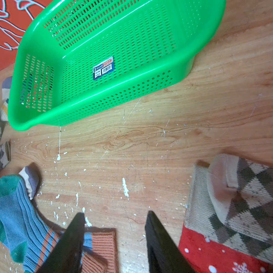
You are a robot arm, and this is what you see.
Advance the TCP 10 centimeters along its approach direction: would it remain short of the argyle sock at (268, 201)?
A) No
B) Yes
A)
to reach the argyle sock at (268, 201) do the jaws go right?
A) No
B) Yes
B)
